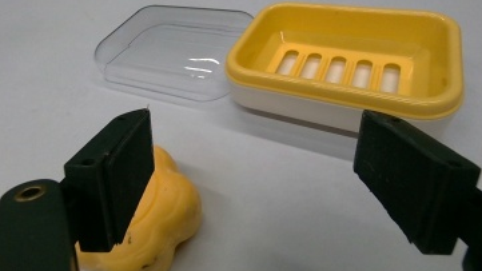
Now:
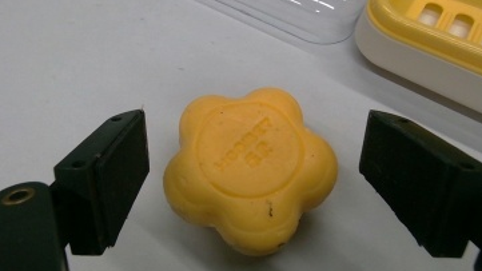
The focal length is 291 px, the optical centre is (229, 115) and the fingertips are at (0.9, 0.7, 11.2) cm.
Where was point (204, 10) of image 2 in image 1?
[117, 95]
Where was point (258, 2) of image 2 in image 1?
[158, 79]
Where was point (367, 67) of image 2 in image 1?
[246, 110]
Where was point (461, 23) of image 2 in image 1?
[316, 59]
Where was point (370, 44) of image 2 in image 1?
[237, 94]
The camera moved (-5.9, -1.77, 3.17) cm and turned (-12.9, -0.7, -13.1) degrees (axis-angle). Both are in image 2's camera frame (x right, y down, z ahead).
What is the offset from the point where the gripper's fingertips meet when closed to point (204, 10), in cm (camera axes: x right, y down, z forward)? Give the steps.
Match in image 1: (117, 95)
Lens distortion: small
Corrected for the turn = (117, 95) rotated by (12.9, 0.7, 13.1) degrees = (131, 2)
Shift in x = 131 − 204 = -73 px
Pixels from centre = 131 − 229 = -98 px
Depth = (focal length × move right − pixels from centre × move ahead) / shift = (291 × (-5.9) − (-98) × 3.17) / (-73) = (-1716.9 − (-310.66)) / (-73) = -1406.24 / (-73) = 19.3 cm
Right of the camera = (x − centre x) × depth / focal length = (204 − 229) × 19.3 / 291 = -1.7 cm
Down from the camera = (y − centre y) × depth / focal length = (10 − 115) × 19.3 / 291 = -7.0 cm
From the fingertips = (right, down, depth) − fingertips = (-1.7, -7.0, 19.3) − (0.9, 0.7, 11.2) = (-2.6, -7.7, 8.1) cm
Between the fingers? no
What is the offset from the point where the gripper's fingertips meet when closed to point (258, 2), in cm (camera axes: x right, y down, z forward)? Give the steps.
Match in image 1: (158, 79)
Lens distortion: small
Corrected for the turn = (158, 79) rotated by (12.9, 0.7, 13.1) degrees = (176, -6)
Shift in x = 176 − 258 = -82 px
Pixels from centre = 176 − 229 = -53 px
Depth = (focal length × move right − pixels from centre × move ahead) / shift = (291 × (-5.9) − (-53) × 3.17) / (-82) = (-1716.9 − (-168.01)) / (-82) = -1548.89 / (-82) = 18.9 cm
Right of the camera = (x − centre x) × depth / focal length = (258 − 229) × 18.9 / 291 = 1.9 cm
Down from the camera = (y − centre y) × depth / focal length = (2 − 115) × 18.9 / 291 = -7.3 cm
From the fingertips = (right, down, depth) − fingertips = (1.9, -7.3, 18.9) − (0.9, 0.7, 11.2) = (1.0, -8.0, 7.7) cm
Between the fingers? no
